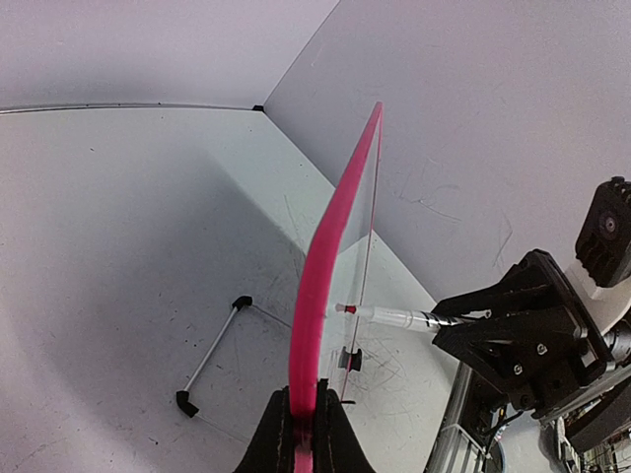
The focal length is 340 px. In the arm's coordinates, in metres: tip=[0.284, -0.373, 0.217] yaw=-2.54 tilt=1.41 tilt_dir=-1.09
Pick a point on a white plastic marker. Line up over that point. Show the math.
White plastic marker: pixel (417, 320)
Where the gripper would land: below the picture
Offset right in the picture ≈ 0.063 m
Offset up in the picture ≈ 0.055 m
Picture right, in the arm's axes = (cos(yaw), sin(yaw)) = (cos(-2.54), sin(-2.54)) = (-0.824, -0.566)
Picture up, in the arm's axes = (-sin(yaw), cos(yaw)) = (0.566, -0.824)
Move = offset right × picture right + offset up × picture up = 0.063 × (-0.824, -0.566) + 0.055 × (0.566, -0.824) = (-0.021, -0.081) m
Target = tip + move = (0.284, -0.373) + (-0.021, -0.081) = (0.263, -0.454) m
Length of the move = √((-0.021)² + (-0.081)²) = 0.084 m
Lined up before moving (within 0.02 m)? 0.084 ≥ 0.02, so no
